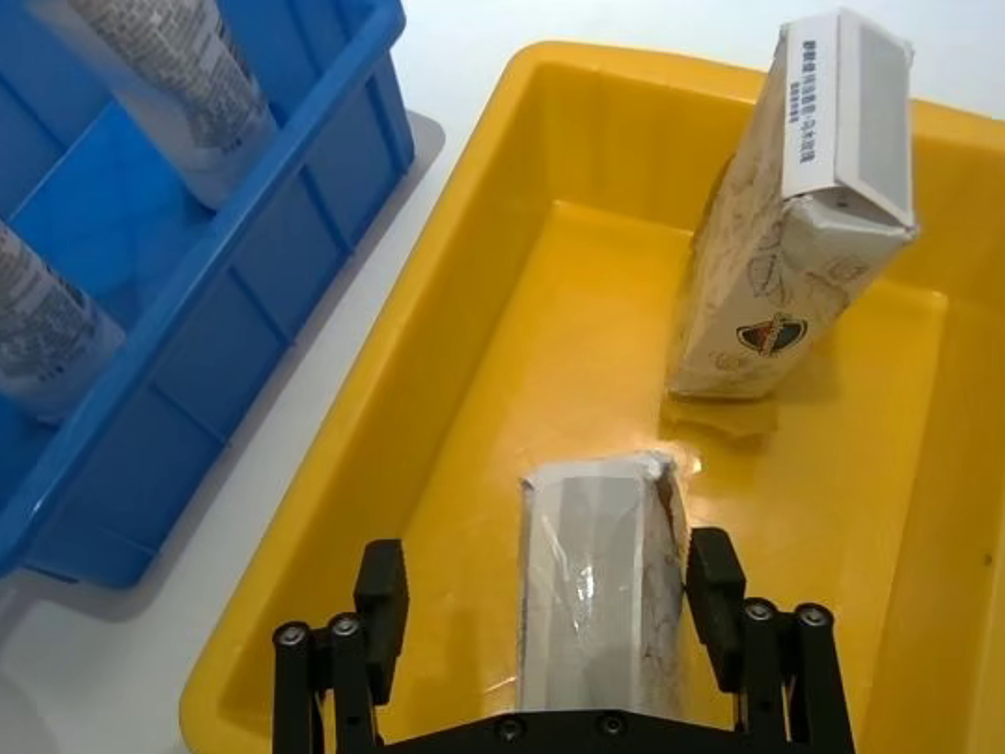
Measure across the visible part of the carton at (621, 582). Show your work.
Real span ≈ 3.3 cm
Edges: (523, 579), (682, 584)
Span in pixels = √((682 − 523)² + (584 − 579)²) = 159 px
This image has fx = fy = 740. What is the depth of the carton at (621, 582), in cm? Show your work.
Distance = focal length × real span ÷ span in pixels = 740 × 3.3 ÷ 159 = 15.4 cm
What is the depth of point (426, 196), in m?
0.32
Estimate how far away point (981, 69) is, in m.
0.31
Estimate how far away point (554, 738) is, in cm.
10.6
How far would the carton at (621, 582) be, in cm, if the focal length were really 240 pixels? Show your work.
Distance = focal length × real span ÷ span in pixels = 240 × 3.3 ÷ 159 = 5.0 cm
